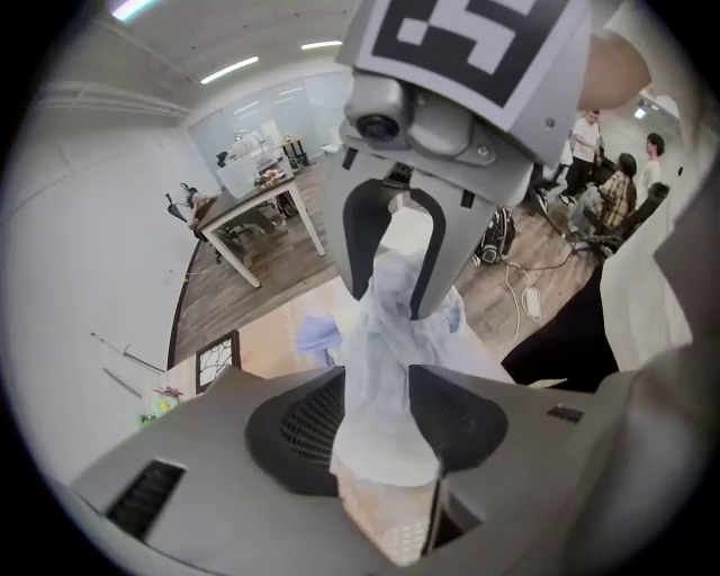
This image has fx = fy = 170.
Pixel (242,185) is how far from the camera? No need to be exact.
~91 cm
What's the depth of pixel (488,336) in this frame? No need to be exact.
~90 cm
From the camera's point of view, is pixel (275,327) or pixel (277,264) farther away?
pixel (277,264)
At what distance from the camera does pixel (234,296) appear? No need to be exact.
~145 cm
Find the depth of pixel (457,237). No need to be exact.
~10 cm
